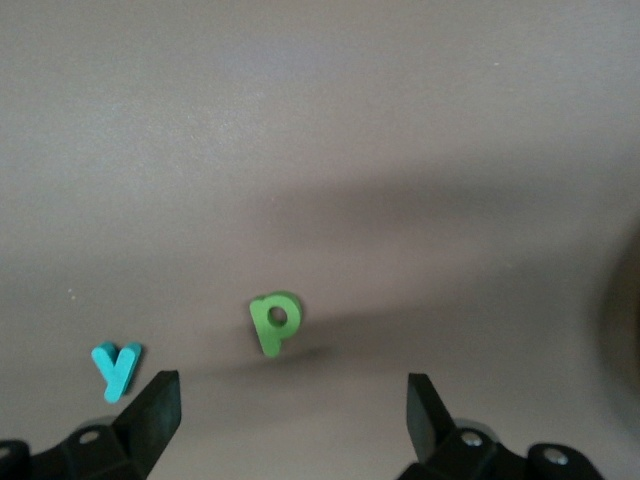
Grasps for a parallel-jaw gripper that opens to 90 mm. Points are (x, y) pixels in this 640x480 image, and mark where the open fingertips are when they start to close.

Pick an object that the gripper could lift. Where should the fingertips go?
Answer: [[238, 332], [322, 308]]

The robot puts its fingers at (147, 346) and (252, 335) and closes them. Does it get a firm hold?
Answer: No

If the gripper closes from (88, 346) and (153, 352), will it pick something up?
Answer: Yes

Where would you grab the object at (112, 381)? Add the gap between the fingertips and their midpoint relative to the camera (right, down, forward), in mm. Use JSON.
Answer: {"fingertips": [[71, 361], [174, 358]], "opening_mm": 58, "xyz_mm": [-110, 65, 211]}

